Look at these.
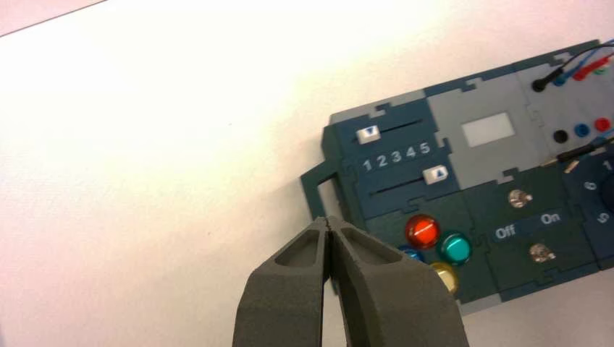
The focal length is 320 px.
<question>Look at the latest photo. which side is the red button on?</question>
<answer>right</answer>
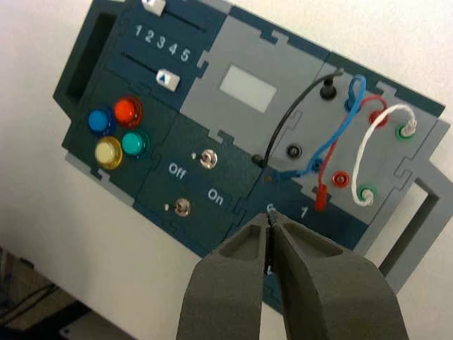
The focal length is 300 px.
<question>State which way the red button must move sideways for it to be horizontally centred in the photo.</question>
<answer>right</answer>
